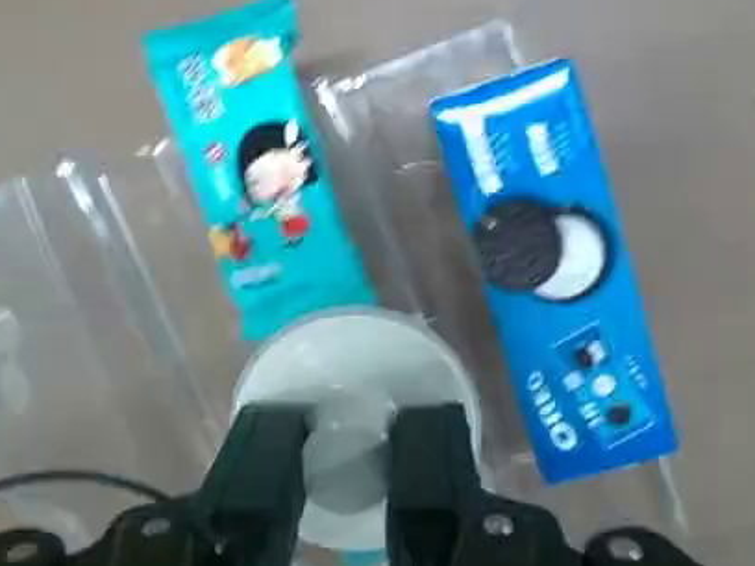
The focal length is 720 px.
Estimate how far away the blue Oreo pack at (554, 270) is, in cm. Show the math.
True size ~ 17.3 cm
Opposite edges: (499, 80), (613, 467)
Apparent size = sqrt((613 - 499)**2 + (467 - 80)**2) = 403 px
Distance = focal length * true size / apparent size = 720 * 17.3 / 403 = 30.9 cm
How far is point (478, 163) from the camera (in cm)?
29.3
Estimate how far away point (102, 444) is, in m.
0.413
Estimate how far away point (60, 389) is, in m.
0.409
